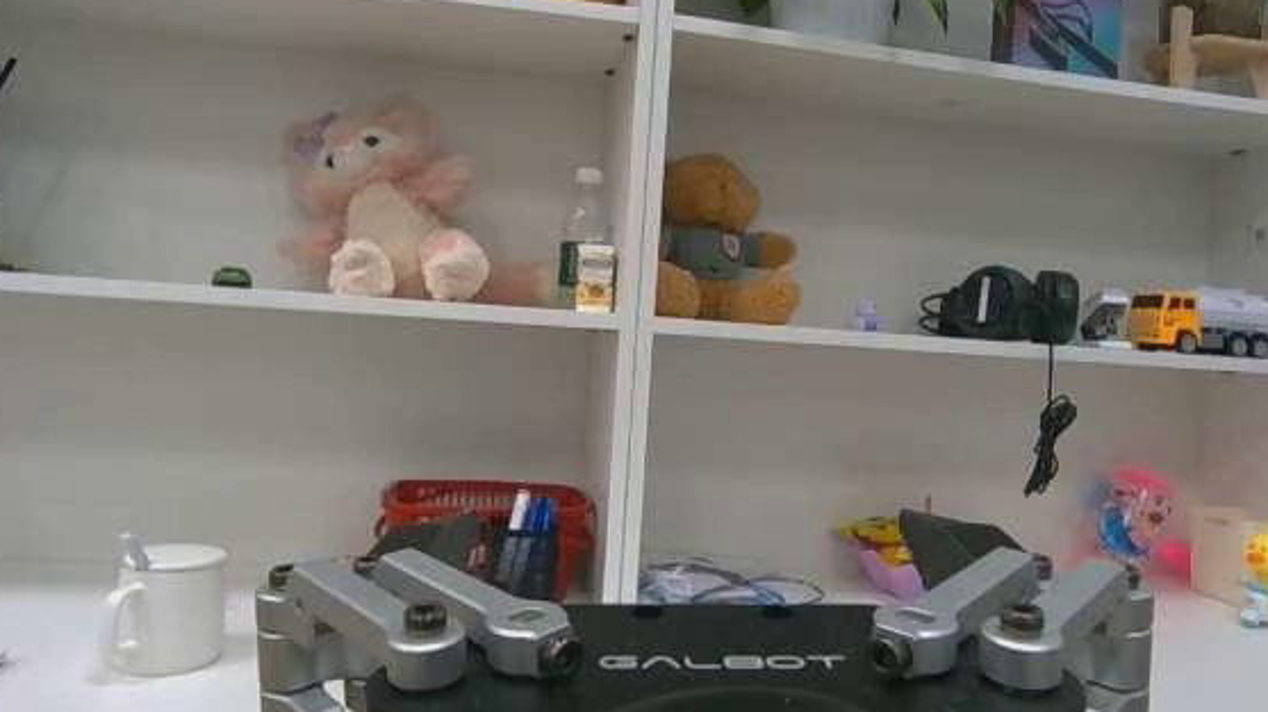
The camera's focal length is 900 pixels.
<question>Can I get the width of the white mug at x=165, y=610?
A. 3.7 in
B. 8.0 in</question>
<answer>A.</answer>
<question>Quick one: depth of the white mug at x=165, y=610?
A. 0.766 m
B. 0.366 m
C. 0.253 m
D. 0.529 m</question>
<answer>A.</answer>
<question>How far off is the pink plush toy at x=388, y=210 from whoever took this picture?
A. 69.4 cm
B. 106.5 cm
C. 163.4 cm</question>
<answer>B.</answer>
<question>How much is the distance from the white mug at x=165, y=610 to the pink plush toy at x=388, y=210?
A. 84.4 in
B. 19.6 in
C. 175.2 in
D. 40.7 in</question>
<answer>B.</answer>
